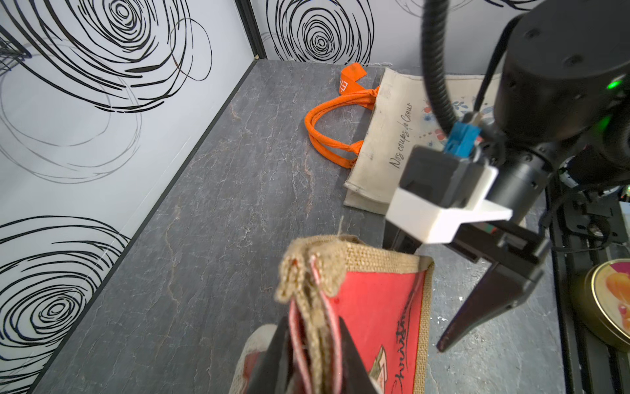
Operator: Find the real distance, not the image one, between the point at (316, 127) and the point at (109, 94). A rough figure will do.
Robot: approximately 398 mm
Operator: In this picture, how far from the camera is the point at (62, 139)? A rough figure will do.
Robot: approximately 360 mm
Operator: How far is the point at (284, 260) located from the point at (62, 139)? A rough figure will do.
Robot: approximately 502 mm
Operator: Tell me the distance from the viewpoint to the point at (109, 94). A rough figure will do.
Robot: approximately 403 mm
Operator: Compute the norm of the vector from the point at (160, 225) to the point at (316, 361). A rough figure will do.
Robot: approximately 508 mm
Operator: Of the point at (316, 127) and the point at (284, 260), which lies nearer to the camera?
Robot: the point at (284, 260)
